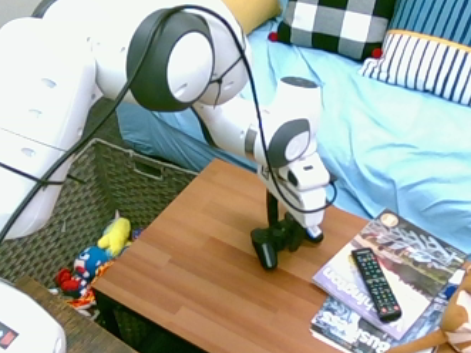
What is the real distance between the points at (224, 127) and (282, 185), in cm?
20.8
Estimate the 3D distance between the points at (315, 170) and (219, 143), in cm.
18.5
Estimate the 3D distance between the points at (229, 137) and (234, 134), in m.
0.01
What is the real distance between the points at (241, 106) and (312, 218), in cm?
35.7
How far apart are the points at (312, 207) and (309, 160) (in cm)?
8.7
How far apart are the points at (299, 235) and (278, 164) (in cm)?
23.4
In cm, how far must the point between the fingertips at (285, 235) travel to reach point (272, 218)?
4.7
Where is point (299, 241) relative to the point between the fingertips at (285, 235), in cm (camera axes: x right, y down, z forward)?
2.5, 1.0, -4.8
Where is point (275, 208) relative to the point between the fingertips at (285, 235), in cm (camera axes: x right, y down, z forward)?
-2.1, -5.7, -0.1
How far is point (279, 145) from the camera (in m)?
0.95
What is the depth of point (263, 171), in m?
1.20
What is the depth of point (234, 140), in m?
0.99
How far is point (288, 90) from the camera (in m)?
0.99
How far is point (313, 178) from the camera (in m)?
1.05
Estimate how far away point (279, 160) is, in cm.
96.3
